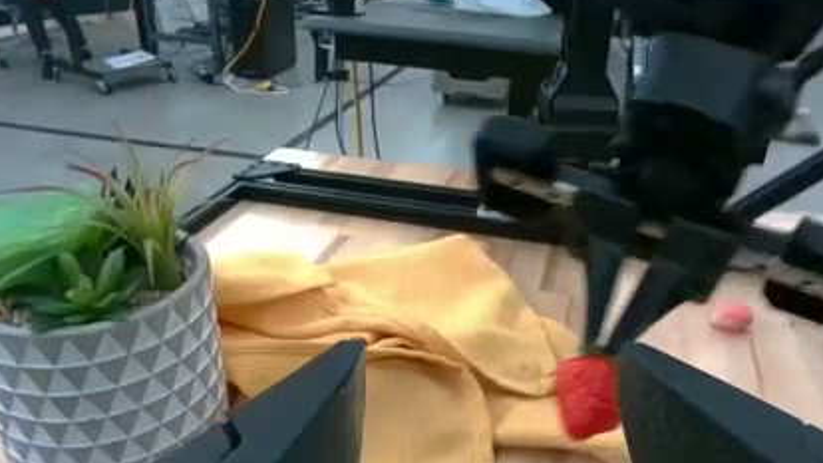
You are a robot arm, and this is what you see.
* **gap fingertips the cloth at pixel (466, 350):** 357 mm
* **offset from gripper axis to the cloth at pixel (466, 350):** right 11 mm; down 166 mm
